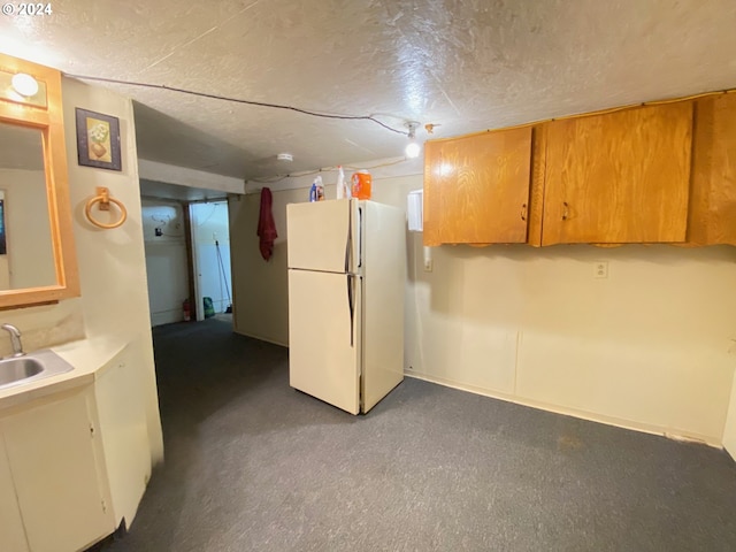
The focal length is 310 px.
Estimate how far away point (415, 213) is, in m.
2.59
